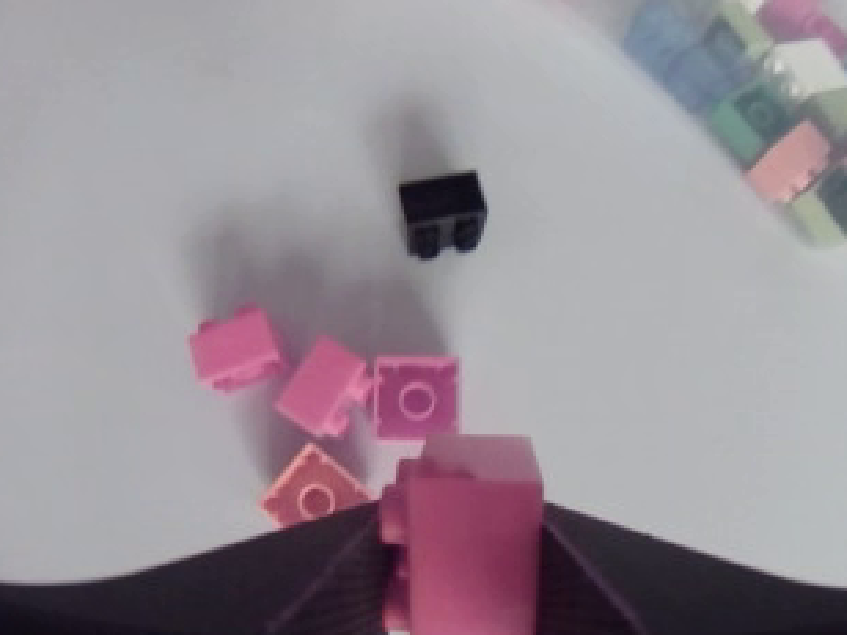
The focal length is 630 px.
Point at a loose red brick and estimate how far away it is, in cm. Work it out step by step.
Pixel: (323, 386)
Edges: (302, 429), (350, 352)
Apparent span = sqrt((350 - 302)^2 + (429 - 352)^2) = 91 px
Real span: about 3.2 cm
Distance = focal length * real span / apparent span = 630 * 3.2 / 91 = 22.2 cm
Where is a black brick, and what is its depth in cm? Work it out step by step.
Pixel: (446, 213)
Edges: (405, 224), (486, 207)
Apparent span = sqrt((486 - 405)^2 + (224 - 207)^2) = 83 px
Real span: about 3.1 cm
Distance = focal length * real span / apparent span = 630 * 3.1 / 83 = 23.5 cm
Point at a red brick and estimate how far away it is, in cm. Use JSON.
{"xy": [468, 559], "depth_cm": 8.8}
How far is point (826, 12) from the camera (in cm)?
16.6
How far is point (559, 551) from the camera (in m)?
0.075
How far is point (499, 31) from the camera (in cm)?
29.2
